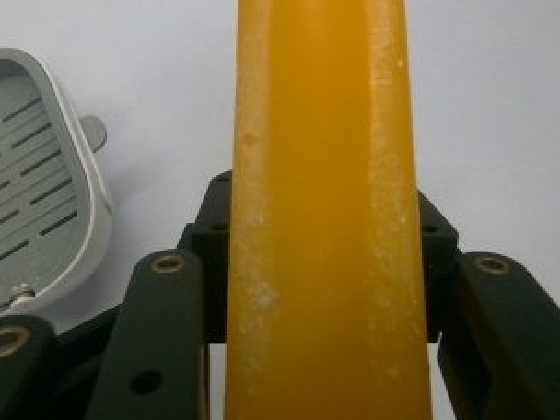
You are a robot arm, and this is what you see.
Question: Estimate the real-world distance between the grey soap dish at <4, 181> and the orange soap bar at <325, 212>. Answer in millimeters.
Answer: 184mm

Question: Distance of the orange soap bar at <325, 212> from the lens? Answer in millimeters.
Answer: 72mm

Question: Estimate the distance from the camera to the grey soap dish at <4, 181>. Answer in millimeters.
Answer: 191mm

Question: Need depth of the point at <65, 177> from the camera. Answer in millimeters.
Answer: 186mm

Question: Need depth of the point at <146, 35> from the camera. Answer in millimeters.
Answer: 262mm

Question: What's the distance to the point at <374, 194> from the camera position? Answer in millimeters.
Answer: 73mm

